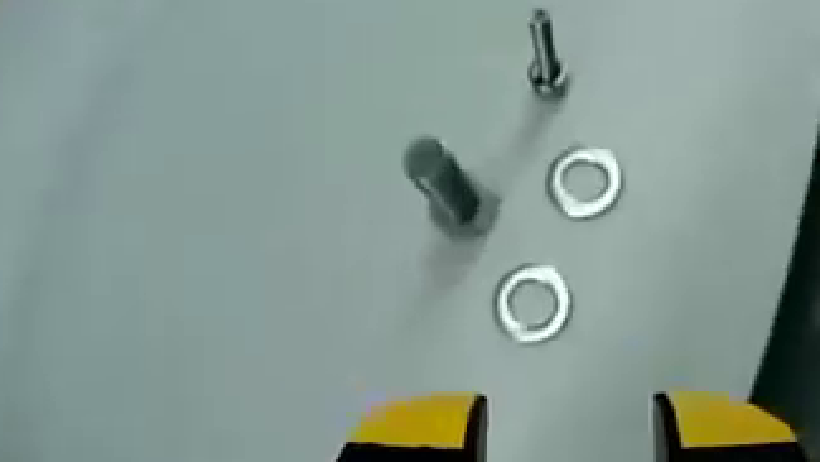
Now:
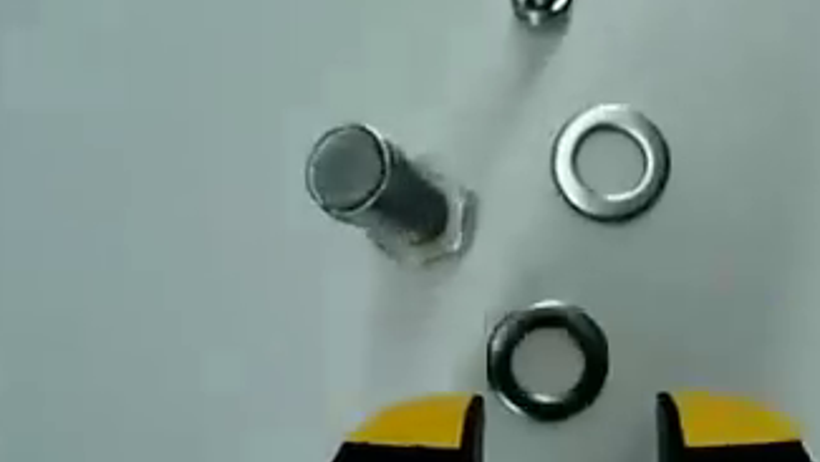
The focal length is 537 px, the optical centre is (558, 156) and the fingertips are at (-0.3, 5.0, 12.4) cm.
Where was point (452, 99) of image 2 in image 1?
[488, 139]
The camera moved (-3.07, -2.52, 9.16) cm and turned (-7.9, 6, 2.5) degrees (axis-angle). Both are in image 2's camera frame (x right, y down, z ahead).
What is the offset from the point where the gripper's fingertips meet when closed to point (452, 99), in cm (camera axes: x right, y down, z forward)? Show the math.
In image 1: (488, 139)
Lens distortion: small
Without the rotation = (488, 139) rotated by (7.9, -6, -2.5) degrees = (426, 67)
Shift in y = 67 - 99 = -32 px
Pixels from centre = 67 - 156 = -89 px
Depth = (focal length * move down - pixels from centre * move ahead) / shift = (537 * (-2.52) - (-89) * 9.16) / (-32) = (-1353.24 - (-815.24)) / (-32) = -538 / (-32) = 16.8 cm
Right of the camera = (x - centre x) * depth / focal length = (452 - 558) * 16.8 / 537 = -3.3 cm
Down from the camera = (y - centre y) * depth / focal length = (99 - 156) * 16.8 / 537 = -1.8 cm
From the fingertips = (right, down, depth) - fingertips = (-3.3, -1.8, 16.8) - (-0.3, 5.0, 12.4) = (-3.0, -6.8, 4.4) cm
Between the fingers? no
